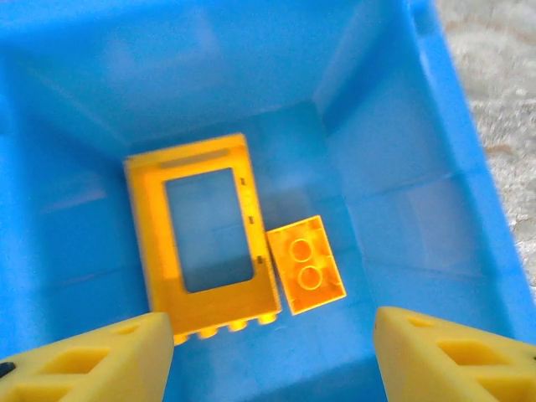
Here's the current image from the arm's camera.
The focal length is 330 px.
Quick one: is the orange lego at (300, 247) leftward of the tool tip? No.
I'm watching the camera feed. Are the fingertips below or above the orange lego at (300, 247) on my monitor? Below.
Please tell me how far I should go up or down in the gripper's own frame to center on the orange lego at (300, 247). Down by 30 mm.
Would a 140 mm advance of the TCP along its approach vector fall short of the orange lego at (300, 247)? No.
